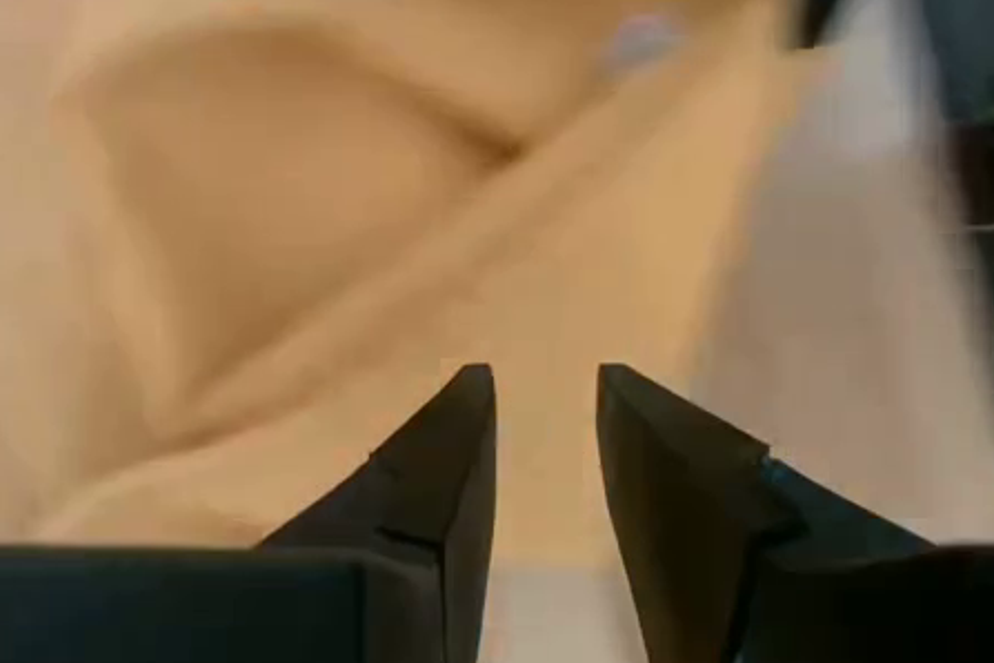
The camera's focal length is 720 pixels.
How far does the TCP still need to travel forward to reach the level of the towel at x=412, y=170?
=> Approximately 0.109 metres.
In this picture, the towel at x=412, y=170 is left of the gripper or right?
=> Looks like left.
